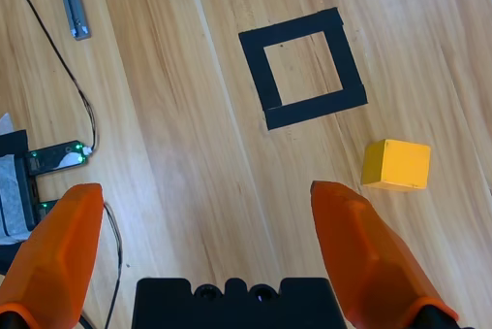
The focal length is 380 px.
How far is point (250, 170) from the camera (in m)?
0.366
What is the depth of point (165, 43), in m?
0.377
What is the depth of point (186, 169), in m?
0.367
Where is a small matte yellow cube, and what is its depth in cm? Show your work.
Pixel: (396, 165)
Edges: (393, 190), (399, 141)
Apparent span = √((399 - 393)² + (190 - 141)²) = 49 px
Actual span ≈ 4.4 cm
Depth = focal length · actual span / apparent span = 380 · 4.4 / 49 = 34.1 cm
